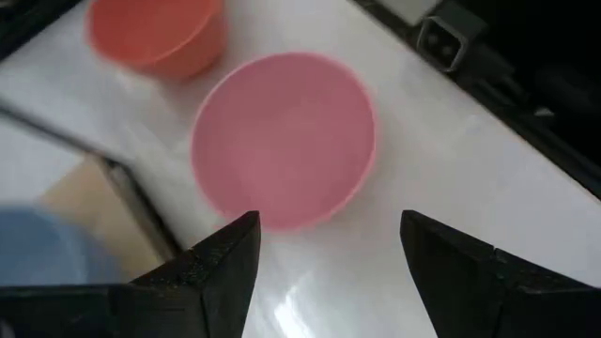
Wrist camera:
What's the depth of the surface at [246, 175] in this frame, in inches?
11 in
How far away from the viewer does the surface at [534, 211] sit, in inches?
10 in
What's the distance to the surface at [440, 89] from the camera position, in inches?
12 in
